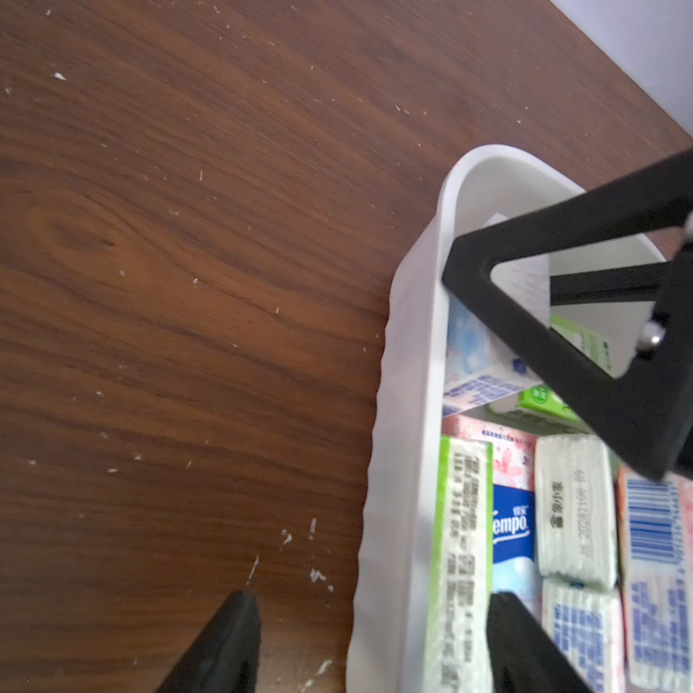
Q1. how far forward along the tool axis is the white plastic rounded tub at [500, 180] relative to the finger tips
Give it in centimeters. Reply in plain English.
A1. Along the tool axis, the white plastic rounded tub at [500, 180] sits beyond the tool tip by 12.0 cm.

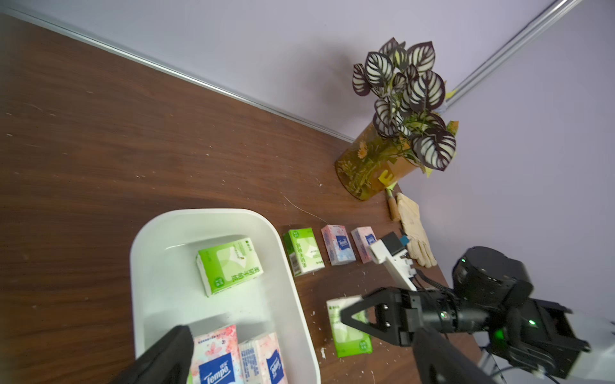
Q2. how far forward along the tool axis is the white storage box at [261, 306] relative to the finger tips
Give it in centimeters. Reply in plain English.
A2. Along the tool axis, the white storage box at [261, 306] sits beyond the tool tip by 15.4 cm.

